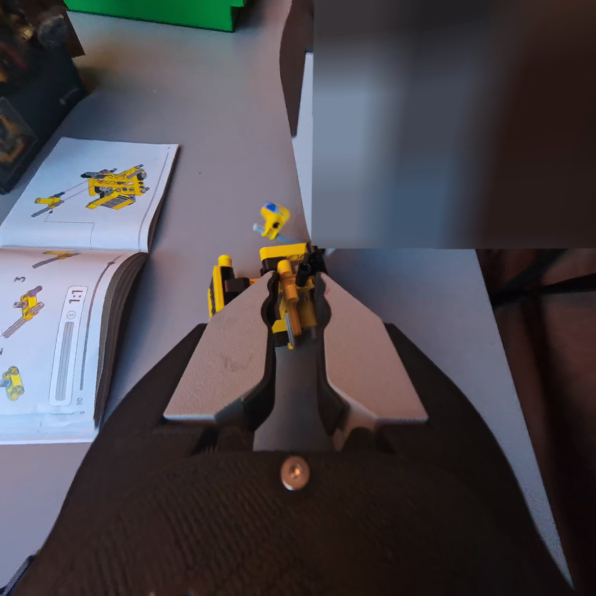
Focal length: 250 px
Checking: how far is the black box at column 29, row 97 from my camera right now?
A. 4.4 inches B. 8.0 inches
B. 8.0 inches
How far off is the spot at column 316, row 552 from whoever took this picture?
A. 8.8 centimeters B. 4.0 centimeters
B. 4.0 centimeters
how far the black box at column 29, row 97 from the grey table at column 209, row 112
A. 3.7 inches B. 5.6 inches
B. 5.6 inches
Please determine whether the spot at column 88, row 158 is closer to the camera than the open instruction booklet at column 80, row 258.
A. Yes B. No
B. No
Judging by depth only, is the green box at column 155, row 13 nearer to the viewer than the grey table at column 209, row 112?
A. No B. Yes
A. No
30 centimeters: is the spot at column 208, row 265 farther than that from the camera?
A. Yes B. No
B. No
